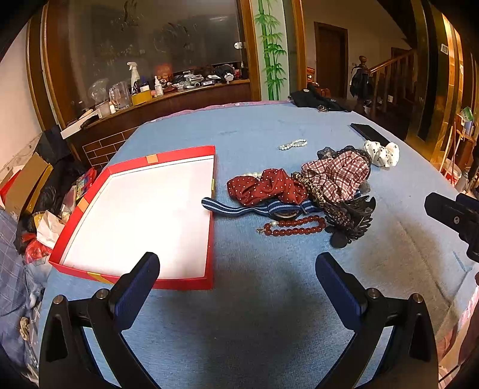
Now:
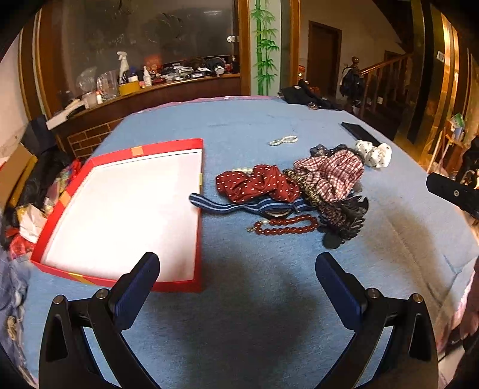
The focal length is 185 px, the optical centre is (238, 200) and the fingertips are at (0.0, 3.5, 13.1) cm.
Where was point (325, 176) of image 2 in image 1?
[331, 178]
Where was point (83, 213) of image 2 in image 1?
[101, 218]
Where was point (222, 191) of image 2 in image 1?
[233, 196]
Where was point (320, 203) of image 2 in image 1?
[326, 203]
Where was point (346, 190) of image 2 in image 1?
[352, 191]
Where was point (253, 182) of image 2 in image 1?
[261, 186]
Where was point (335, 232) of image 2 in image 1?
[341, 232]
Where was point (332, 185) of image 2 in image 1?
[338, 186]
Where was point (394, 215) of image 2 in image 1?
[402, 214]
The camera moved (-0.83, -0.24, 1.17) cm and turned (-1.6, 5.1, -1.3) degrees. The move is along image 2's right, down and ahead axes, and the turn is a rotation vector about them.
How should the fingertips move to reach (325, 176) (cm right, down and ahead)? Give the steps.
Same point in image 1: (331, 178)
Lens distortion: too large to triangulate
Depth by eye: about 20.8 cm
Right of the camera: about 10.7 cm
Down from the camera: about -2.9 cm
Offset = (right, down, depth) - fingertips = (10.7, -2.9, 20.8) - (0.0, 3.5, 13.1) = (10.7, -6.4, 7.7) cm
Is that point where the fingertips would close? no
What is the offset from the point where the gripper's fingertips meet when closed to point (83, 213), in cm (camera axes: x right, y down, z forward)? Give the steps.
Same point in image 1: (101, 218)
Lens distortion: too large to triangulate
Depth by eye: about 22.2 cm
Right of the camera: about -25.2 cm
Down from the camera: about 2.1 cm
Offset = (right, down, depth) - fingertips = (-25.2, 2.1, 22.2) - (0.0, 3.5, 13.1) = (-25.2, -1.4, 9.1) cm
Is that point where the fingertips would close? no
